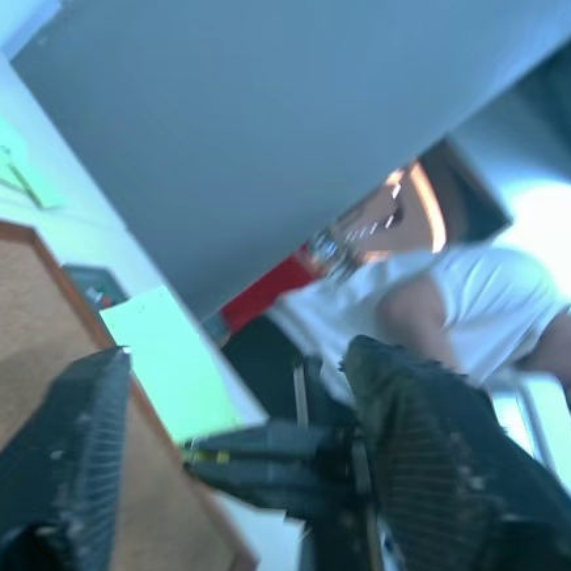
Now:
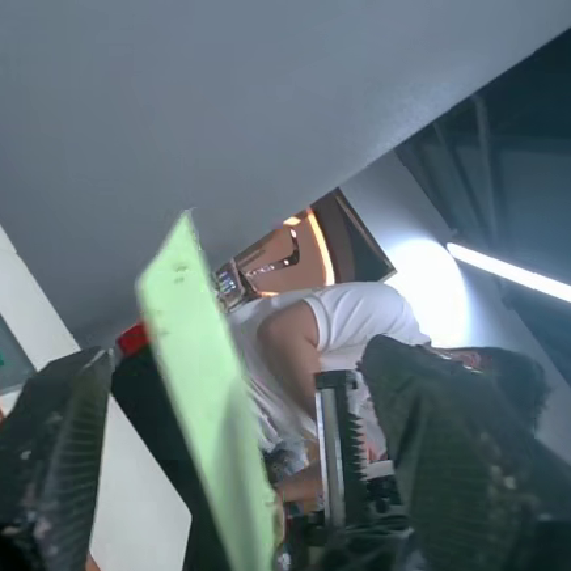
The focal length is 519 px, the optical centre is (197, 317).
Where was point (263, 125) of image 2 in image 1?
[363, 76]
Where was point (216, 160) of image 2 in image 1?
[315, 119]
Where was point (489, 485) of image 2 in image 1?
on the gripper
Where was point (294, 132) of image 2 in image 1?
[397, 80]
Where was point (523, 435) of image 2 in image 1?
on the gripper
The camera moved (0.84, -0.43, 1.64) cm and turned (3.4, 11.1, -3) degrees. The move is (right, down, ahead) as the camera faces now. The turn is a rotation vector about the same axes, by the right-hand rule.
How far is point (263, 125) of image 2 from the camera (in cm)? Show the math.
Match in image 1: (363, 76)
Lens distortion: small
Without the rotation = (363, 76) rotated by (-3.4, -11.1, 3) degrees = (265, 128)
Shift in y = 128 - 125 = 3 px, too small to triangulate
Depth: about 83.2 cm
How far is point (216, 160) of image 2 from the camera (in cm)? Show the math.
Match in image 1: (315, 119)
Lens distortion: small
Without the rotation = (315, 119) rotated by (-3.4, -11.1, 3) degrees = (220, 162)
Shift in x = 220 - 216 = 4 px, too small to triangulate
Depth: about 84.3 cm
